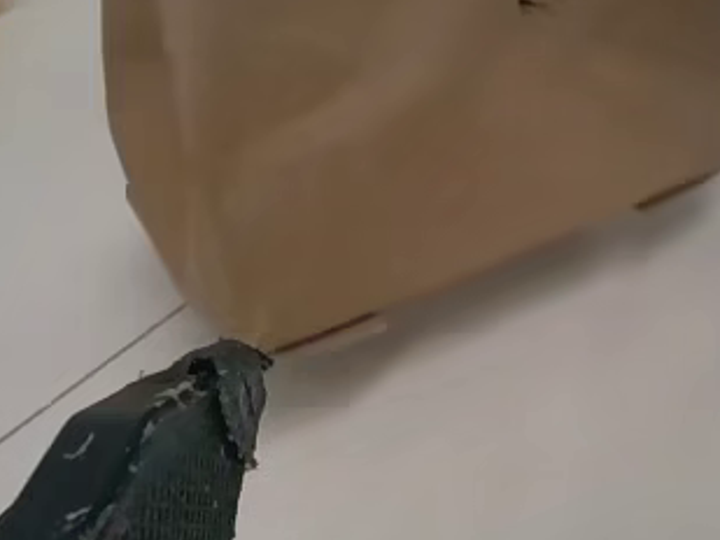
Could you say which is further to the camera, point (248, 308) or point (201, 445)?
point (248, 308)

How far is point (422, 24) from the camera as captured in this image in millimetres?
253

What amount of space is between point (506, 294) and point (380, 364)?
2.24 inches

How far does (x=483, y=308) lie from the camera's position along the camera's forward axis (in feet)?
1.101

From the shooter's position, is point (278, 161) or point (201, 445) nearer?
point (201, 445)

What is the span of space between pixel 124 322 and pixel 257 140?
134mm

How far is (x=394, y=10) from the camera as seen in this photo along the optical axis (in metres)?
0.248

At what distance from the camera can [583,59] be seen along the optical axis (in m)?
0.282

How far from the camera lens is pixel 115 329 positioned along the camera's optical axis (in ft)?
1.142

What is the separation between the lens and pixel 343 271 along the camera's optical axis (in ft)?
0.855

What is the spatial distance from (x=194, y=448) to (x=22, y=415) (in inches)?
10.01

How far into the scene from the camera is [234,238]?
0.245 metres

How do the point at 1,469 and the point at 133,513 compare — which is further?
the point at 1,469

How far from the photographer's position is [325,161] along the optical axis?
9.84 inches

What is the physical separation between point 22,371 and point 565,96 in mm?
207

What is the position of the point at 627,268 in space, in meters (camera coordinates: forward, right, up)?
(0.346, 0.103, 0.001)

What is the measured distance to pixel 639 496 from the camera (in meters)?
0.263

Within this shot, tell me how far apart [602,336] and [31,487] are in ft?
0.885

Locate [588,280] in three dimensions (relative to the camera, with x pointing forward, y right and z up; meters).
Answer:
(0.342, 0.086, -0.004)

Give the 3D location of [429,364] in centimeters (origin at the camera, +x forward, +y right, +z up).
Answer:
(31.7, 2.4, -3.3)

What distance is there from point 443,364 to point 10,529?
0.832 ft
